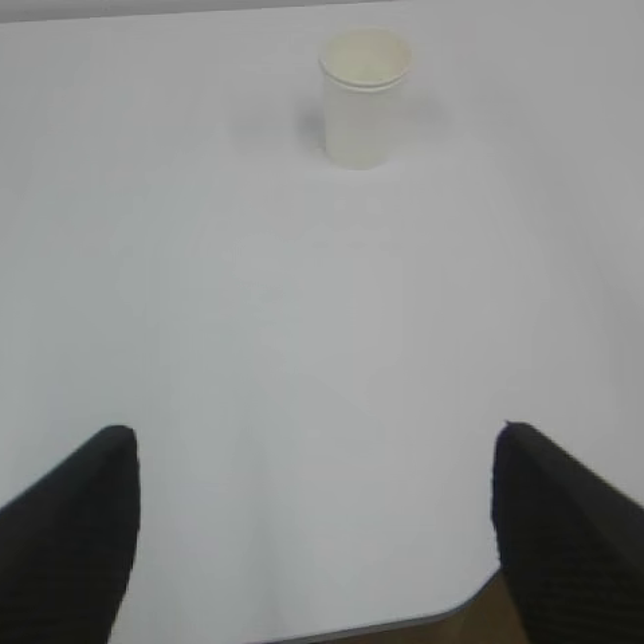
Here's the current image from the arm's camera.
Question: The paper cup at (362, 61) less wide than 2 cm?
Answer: No

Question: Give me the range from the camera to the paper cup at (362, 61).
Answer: 51 cm

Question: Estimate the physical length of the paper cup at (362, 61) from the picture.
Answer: 10 cm

